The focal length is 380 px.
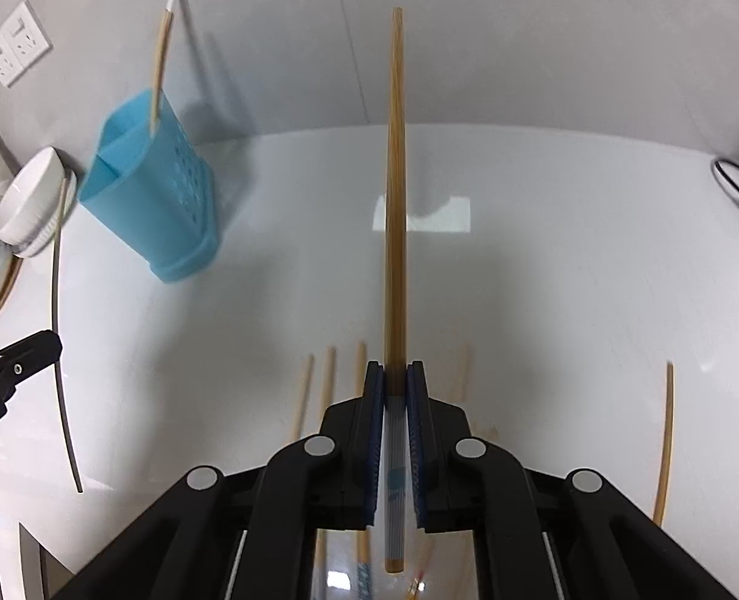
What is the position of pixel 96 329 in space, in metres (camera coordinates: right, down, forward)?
(-0.305, 0.036, 0.336)

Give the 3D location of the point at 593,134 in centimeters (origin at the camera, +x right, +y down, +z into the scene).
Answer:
(24.1, -17.9, 32.5)

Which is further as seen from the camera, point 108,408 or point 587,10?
point 108,408

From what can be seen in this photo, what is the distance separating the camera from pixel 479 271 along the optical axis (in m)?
0.284

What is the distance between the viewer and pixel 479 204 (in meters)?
0.311

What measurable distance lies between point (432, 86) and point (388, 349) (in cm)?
30.4

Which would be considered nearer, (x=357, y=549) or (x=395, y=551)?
(x=395, y=551)

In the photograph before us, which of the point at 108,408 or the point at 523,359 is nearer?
the point at 523,359

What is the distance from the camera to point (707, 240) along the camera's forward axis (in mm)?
250

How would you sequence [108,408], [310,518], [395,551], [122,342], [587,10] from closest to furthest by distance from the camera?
[310,518], [395,551], [587,10], [108,408], [122,342]

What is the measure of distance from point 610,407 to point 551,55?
305 mm

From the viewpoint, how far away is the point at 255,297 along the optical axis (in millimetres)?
312

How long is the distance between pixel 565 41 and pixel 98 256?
0.569m

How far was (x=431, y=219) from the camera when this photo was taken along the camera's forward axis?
0.313m

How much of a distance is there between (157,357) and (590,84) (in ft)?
1.599

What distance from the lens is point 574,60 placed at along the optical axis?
25.5cm

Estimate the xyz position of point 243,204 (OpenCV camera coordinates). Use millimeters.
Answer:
(-131, -97, 364)

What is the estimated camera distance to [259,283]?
31.7 cm

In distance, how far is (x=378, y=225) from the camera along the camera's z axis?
1.050ft

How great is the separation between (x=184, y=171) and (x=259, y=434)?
0.795 ft

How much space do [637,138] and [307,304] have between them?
39.3cm

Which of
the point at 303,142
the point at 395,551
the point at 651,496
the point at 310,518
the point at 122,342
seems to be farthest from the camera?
the point at 303,142

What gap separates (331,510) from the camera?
0.226ft
